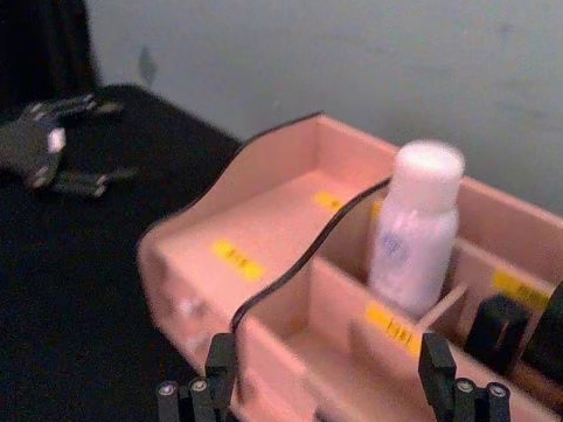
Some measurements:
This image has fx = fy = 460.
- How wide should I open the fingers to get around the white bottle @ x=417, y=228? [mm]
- About 40 millimetres, judging by the image.
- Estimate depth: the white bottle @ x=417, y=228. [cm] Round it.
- It's about 24 centimetres away.
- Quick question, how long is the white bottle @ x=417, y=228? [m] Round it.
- 0.10 metres.
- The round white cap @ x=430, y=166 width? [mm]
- Close to 32 millimetres.
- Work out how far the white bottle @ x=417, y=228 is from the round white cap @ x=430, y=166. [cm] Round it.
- That's roughly 3 centimetres.
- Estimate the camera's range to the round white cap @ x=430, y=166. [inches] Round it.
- About 9 inches from the camera.
